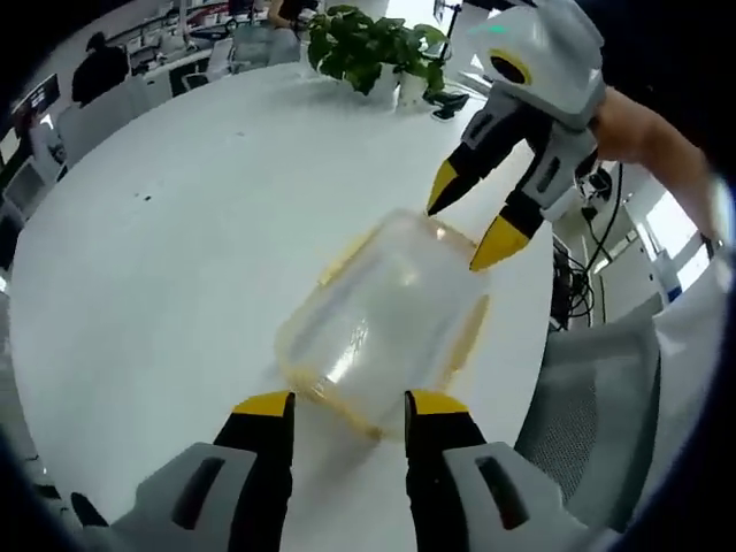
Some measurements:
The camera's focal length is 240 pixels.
Q1. In this picture, how far from the camera is the surface at 430,100? Answer in a sentence.
A1. In this image, the depth of the surface at 430,100 is roughly 0.561 meters.

Q2. Using depth, how far is the surface at 186,232 from the white table located at 173,253? Reply in plain English.
A2. Straight-line distance, the surface at 186,232 to the white table located at 173,253: 0.032 meters.

Q3. Which of these is closer to the viewer: the white table located at 173,253 or the surface at 283,181? Answer in a sentence.
A3. Of the two, the white table located at 173,253 and the surface at 283,181, the one nearest the camera is the white table located at 173,253.

Q4. Which of the surface at 411,133 or the surface at 346,146 is the shorter distance from the camera? Answer in a sentence.
A4. Checking the surface at 411,133 against the surface at 346,146, the one with less depth is the surface at 346,146.

